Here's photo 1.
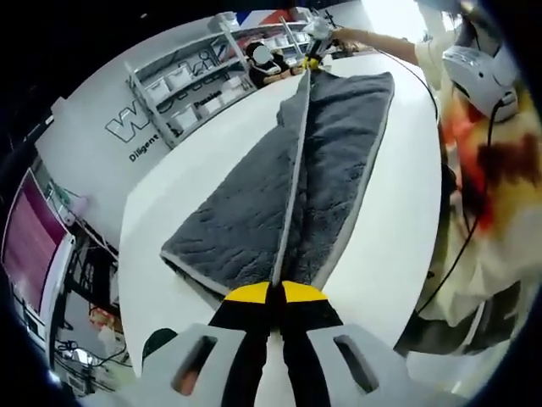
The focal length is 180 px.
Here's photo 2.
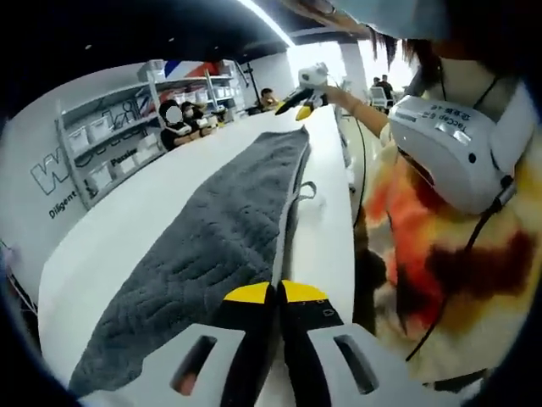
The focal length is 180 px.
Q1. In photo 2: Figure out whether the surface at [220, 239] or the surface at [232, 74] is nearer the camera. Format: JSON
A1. {"result": "surface at [220, 239]"}

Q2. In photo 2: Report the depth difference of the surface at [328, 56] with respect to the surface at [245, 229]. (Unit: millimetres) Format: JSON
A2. {"result_mm": 3744}

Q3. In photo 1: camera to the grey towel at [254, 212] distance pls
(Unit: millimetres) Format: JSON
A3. {"result_mm": 186}

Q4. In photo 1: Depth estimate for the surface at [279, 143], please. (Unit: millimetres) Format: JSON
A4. {"result_mm": 262}

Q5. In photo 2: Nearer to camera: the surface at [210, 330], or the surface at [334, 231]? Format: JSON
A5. {"result": "surface at [210, 330]"}

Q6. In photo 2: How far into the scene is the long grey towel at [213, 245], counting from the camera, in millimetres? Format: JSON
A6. {"result_mm": 169}

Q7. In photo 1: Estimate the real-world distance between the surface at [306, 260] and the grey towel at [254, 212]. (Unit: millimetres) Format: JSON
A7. {"result_mm": 80}

